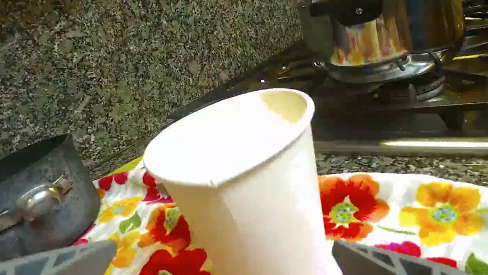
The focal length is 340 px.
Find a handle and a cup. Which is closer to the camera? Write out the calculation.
Handle: pixel (45, 196), depth ≈ 30.7 cm
Cup: pixel (252, 218), depth ≈ 13.5 cm
Compare the depths: 13.5 < 30.7
Closer: cup
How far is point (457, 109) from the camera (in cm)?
27.4
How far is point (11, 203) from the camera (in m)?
0.297
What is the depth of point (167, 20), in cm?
65.2
